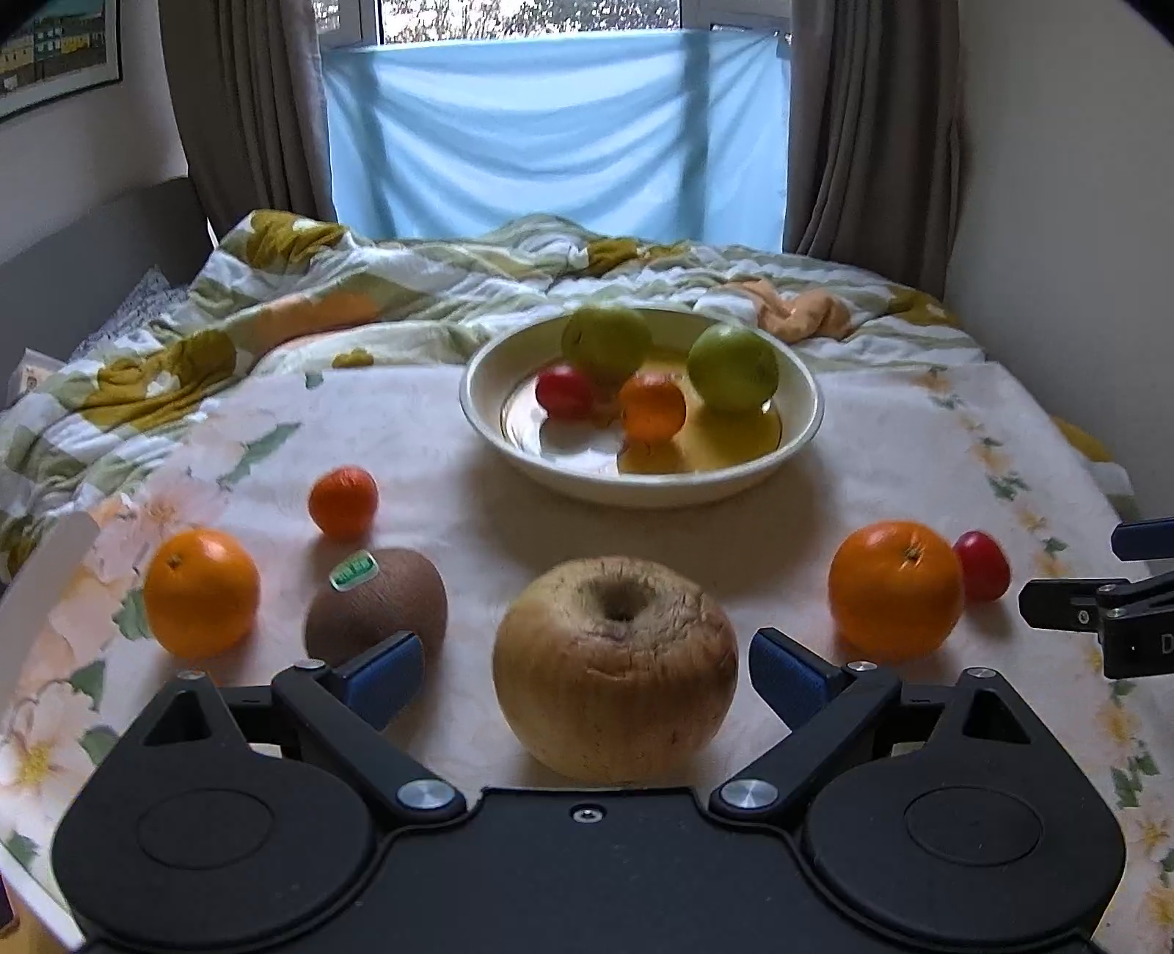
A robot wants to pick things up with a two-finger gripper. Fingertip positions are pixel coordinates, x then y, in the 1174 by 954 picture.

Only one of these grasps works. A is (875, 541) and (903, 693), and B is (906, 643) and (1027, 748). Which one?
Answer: A

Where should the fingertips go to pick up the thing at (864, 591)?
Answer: [[798, 583], [966, 647]]

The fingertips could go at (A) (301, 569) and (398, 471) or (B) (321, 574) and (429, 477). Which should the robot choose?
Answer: A

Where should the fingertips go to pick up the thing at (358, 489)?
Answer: [[319, 576], [377, 467]]

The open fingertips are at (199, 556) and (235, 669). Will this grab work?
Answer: Yes

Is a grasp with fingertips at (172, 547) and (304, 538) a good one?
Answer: No

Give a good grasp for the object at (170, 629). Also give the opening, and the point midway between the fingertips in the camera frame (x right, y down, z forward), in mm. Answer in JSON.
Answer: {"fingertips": [[145, 659], [280, 561]], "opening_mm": 81, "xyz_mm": [-163, 43, 193]}

